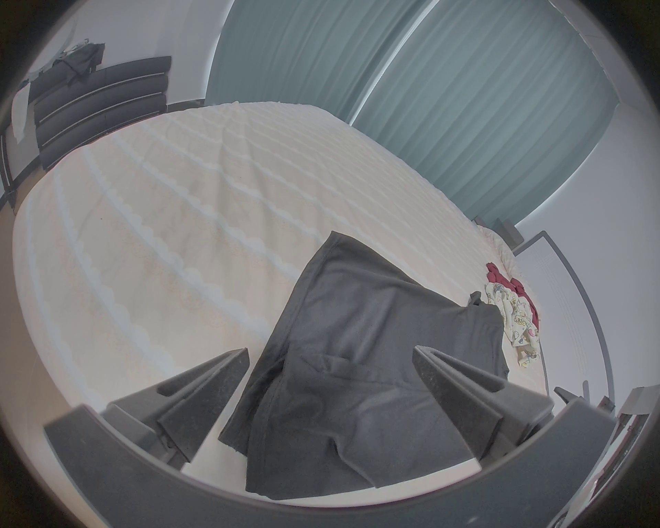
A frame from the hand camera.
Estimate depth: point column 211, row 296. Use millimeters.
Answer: Approximately 154 millimeters
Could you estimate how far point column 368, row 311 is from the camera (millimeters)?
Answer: Approximately 225 millimeters
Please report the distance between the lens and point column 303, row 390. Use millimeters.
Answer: Approximately 140 millimeters
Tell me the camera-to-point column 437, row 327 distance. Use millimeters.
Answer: Approximately 274 millimeters
